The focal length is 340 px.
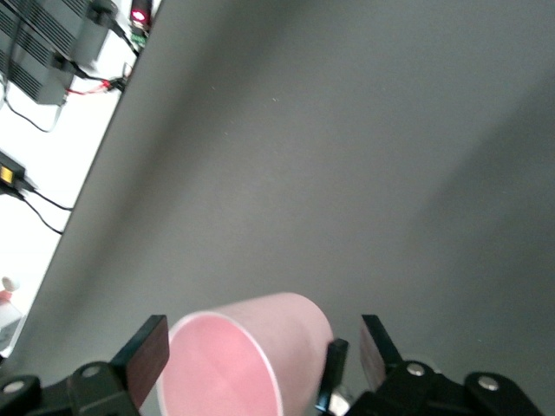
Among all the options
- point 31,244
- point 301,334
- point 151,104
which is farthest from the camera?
point 31,244

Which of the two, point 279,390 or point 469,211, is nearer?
point 279,390

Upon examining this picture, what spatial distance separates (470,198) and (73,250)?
798 millimetres

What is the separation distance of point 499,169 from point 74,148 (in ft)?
2.497

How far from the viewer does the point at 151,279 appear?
70.0cm

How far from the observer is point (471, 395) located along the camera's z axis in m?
0.094

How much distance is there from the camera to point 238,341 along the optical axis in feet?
0.585

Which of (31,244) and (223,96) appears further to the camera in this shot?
(31,244)

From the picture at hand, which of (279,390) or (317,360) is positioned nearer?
(279,390)

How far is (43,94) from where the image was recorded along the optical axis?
650mm

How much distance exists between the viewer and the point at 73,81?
0.658 m

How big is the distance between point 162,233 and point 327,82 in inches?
16.39

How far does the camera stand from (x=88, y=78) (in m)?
0.639

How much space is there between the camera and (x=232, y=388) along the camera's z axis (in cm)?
18.2

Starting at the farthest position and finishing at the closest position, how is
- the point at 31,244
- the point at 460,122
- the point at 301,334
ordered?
the point at 31,244 > the point at 460,122 > the point at 301,334

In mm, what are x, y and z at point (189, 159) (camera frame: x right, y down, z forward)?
(-160, -88, 596)

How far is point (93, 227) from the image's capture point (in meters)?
0.718

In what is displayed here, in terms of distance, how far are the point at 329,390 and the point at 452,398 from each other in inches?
3.13

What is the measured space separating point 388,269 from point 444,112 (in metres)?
0.246

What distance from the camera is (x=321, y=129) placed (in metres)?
0.509

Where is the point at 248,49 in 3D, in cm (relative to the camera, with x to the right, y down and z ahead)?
(-4.8, -24.5, 51.3)

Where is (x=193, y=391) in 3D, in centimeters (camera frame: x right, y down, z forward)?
(-4.5, 9.6, 17.5)

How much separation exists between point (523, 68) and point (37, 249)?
3.313 feet
